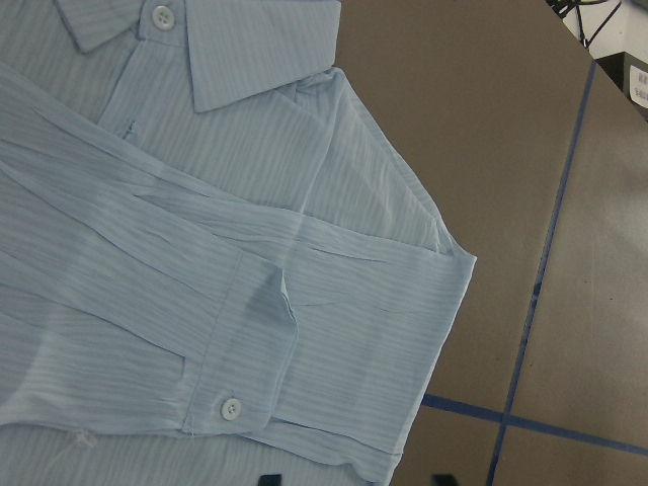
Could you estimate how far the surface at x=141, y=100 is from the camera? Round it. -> 25 centimeters
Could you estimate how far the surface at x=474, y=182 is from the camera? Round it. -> 42 centimeters
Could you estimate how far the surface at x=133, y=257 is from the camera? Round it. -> 25 centimeters
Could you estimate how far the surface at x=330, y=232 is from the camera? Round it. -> 33 centimeters
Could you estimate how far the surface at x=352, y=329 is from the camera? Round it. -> 34 centimeters
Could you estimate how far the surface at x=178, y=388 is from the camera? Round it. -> 27 centimeters
